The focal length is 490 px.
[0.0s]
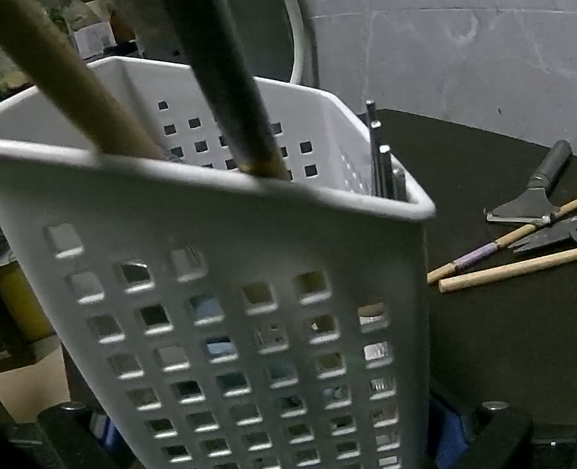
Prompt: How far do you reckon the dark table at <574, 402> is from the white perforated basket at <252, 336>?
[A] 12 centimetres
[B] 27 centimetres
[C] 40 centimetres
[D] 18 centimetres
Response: [D] 18 centimetres

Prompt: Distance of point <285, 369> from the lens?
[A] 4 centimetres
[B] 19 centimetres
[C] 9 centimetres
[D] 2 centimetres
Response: [C] 9 centimetres

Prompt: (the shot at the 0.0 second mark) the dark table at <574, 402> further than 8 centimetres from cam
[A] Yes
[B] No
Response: [A] Yes

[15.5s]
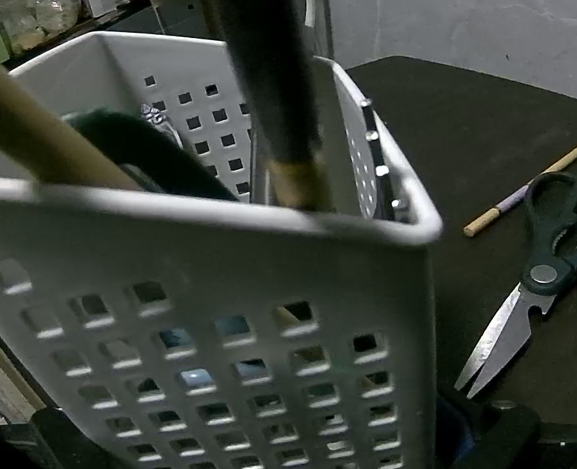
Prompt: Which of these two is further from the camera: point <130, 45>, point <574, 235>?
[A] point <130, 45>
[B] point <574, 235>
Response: [B] point <574, 235>

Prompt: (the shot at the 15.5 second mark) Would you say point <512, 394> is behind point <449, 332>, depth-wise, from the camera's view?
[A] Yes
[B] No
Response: [B] No

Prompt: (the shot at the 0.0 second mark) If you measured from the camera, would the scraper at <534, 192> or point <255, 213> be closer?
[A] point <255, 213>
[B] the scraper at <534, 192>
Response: [A] point <255, 213>

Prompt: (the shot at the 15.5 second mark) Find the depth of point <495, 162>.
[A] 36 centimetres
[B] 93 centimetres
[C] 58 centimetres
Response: [A] 36 centimetres

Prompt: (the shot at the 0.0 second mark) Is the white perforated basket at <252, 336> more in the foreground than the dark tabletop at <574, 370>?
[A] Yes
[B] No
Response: [A] Yes

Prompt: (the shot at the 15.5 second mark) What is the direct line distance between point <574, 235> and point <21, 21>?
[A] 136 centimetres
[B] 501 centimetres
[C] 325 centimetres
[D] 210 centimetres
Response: [D] 210 centimetres

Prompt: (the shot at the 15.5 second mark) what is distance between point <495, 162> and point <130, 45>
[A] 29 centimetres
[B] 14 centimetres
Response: [A] 29 centimetres

